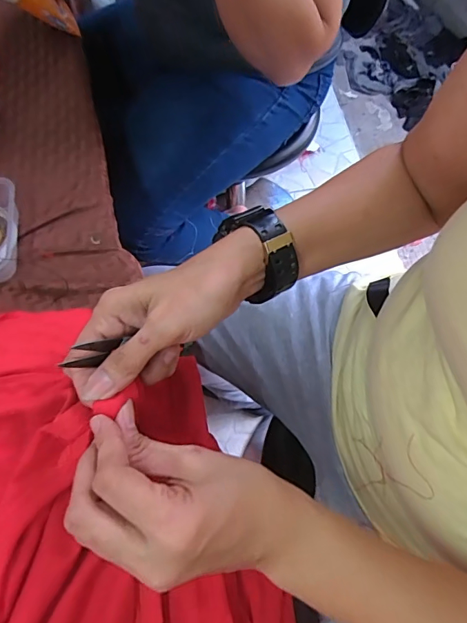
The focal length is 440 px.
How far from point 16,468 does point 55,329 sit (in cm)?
10.1

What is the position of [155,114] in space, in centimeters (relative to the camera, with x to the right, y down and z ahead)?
(-12.3, -31.1, 67.4)

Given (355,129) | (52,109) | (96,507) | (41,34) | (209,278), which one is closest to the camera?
(96,507)

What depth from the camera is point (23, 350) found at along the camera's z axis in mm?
333

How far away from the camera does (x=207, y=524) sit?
8.94 inches

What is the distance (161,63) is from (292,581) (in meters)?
0.702

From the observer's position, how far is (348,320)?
19.48 inches

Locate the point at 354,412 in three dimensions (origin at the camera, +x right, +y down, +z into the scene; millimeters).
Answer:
(115, 95, 421)

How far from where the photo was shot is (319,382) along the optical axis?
0.495m

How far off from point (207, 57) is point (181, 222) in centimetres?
25.9

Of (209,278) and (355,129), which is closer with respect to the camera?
(209,278)

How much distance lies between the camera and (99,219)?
1.627 ft

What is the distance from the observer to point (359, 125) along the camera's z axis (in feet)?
4.441

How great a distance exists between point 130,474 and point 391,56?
5.457ft

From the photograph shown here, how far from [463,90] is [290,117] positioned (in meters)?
0.480

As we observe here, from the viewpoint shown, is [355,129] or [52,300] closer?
[52,300]

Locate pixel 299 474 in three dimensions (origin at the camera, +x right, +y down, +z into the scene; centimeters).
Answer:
(7.8, 19.2, 53.6)

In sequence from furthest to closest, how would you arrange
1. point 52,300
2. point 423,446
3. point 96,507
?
point 52,300 → point 423,446 → point 96,507

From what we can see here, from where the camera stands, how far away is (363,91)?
1406 mm

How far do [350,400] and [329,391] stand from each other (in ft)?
0.175

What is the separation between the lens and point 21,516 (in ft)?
0.987

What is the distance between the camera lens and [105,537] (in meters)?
0.225

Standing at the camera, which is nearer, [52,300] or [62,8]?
[52,300]
